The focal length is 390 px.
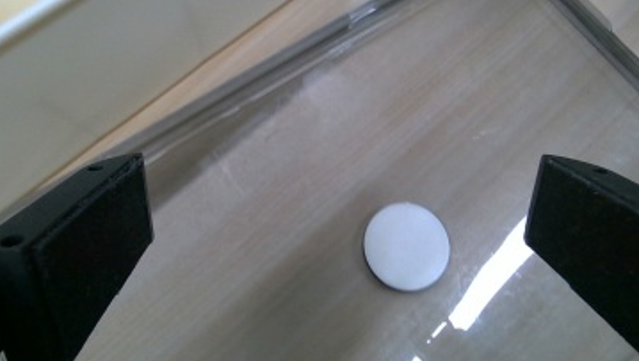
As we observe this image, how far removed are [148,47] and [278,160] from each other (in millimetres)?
68

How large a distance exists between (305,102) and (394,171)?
5.1cm

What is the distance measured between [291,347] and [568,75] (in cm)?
18.1

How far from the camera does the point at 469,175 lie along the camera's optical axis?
0.571 ft

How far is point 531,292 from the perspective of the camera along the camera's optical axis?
0.163 metres

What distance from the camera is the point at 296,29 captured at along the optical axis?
0.610ft

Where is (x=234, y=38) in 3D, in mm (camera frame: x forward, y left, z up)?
(177, 40, 67)

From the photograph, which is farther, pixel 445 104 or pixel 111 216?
pixel 445 104

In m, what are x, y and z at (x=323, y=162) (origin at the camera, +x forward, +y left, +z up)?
(0.171, -0.002, 0.008)

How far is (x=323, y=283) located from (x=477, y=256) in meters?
0.067

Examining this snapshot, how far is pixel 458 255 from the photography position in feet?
0.542

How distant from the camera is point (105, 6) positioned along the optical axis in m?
0.109

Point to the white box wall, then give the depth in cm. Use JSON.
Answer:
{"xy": [102, 68], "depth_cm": 12.9}

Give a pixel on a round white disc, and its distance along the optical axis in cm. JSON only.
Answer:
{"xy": [408, 246], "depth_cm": 15.9}

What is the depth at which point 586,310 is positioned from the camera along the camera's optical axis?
6.42 inches

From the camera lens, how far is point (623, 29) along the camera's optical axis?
0.650 ft

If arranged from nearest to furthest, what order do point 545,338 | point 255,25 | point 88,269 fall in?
1. point 88,269
2. point 545,338
3. point 255,25

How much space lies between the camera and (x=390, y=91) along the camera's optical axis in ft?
0.596

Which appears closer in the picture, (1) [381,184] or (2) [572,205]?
(2) [572,205]
